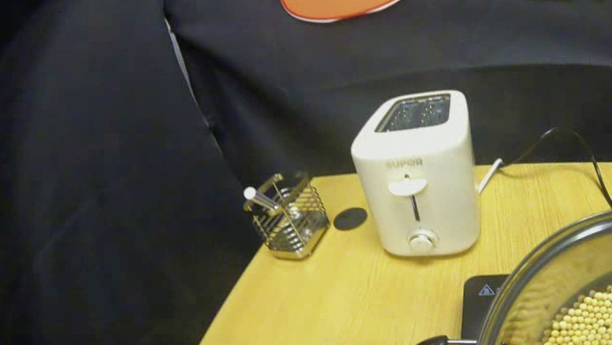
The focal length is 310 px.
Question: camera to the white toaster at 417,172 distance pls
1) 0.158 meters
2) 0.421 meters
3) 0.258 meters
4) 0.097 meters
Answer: 3

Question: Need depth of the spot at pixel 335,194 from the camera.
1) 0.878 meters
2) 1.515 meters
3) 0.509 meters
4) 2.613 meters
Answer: 3

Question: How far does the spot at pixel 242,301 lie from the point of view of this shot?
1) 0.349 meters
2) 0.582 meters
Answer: 1

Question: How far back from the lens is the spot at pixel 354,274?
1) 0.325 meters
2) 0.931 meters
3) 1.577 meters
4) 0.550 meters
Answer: 1

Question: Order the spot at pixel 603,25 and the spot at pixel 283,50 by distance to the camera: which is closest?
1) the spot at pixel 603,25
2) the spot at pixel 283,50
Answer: 1

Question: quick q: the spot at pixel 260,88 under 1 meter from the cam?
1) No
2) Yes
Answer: 2

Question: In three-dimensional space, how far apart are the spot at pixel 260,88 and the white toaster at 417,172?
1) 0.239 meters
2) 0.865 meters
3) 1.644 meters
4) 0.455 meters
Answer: 4

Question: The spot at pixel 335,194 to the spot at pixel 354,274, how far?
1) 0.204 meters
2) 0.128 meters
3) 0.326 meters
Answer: 1

